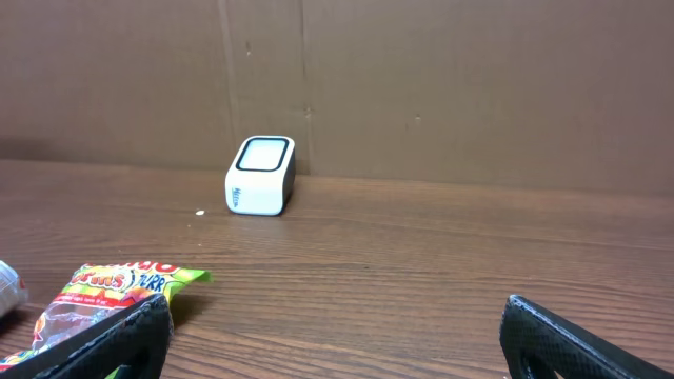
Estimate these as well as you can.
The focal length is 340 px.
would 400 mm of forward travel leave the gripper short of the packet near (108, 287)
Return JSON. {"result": false}
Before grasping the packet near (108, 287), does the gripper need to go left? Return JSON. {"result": true}
